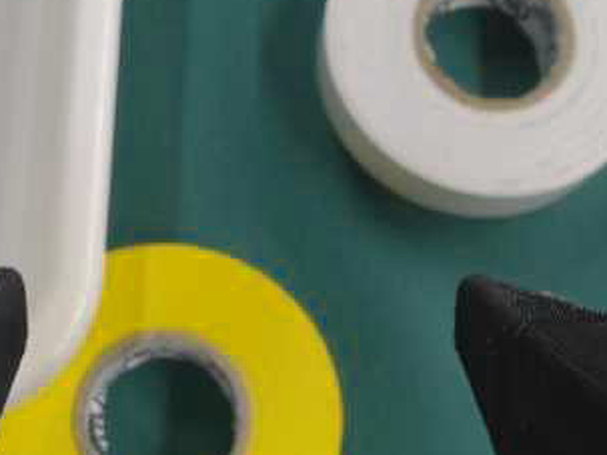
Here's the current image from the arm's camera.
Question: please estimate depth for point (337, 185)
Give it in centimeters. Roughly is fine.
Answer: 30 cm, roughly.

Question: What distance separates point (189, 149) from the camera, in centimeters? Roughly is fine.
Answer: About 29 cm from the camera.

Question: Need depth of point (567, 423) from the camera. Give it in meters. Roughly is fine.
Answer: It's roughly 0.13 m from the lens.

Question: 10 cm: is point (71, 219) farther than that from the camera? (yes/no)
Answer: yes

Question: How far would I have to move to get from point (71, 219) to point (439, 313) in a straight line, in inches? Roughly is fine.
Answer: I'd say 4 in.

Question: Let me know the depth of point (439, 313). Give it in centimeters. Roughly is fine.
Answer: It's about 29 cm away.

